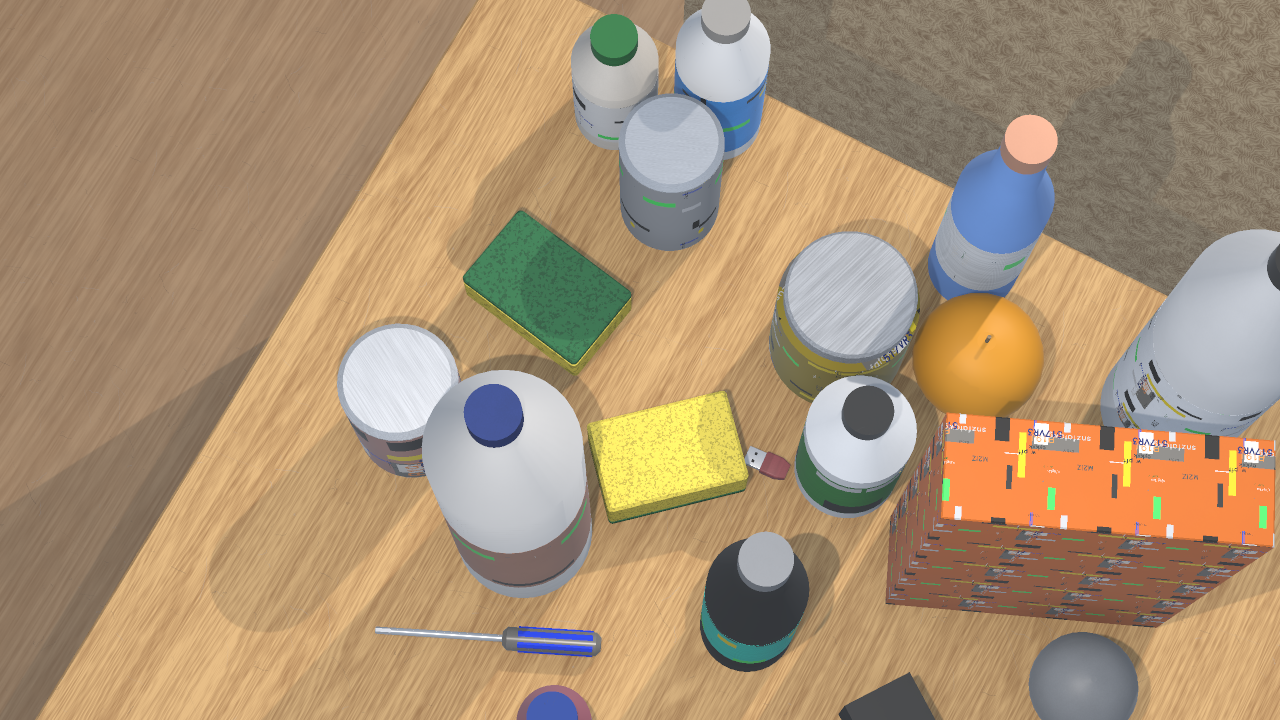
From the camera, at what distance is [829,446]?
4.343 ft

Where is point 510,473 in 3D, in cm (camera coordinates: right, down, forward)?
(-6.8, 6.0, 116.3)

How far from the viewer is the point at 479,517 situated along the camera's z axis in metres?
1.19

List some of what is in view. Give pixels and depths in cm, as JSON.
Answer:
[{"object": "USB stick", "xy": [767, 463], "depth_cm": 143.3}]

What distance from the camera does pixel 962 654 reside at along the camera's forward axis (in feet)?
4.62

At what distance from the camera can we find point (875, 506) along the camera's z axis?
1.42 meters

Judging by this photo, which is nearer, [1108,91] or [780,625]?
[780,625]

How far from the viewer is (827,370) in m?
1.36

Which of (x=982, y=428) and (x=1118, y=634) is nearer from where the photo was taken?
(x=982, y=428)

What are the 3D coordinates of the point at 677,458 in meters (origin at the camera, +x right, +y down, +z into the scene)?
(0.024, 0.062, 1.401)

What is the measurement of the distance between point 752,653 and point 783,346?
19.7 centimetres

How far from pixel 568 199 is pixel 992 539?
434mm

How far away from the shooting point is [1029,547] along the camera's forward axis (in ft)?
3.95

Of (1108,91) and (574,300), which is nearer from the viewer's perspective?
(574,300)

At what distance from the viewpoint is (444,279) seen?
147.5 centimetres

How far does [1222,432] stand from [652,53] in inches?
16.83

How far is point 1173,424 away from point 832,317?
0.22 meters

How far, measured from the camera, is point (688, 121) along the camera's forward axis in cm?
137.5
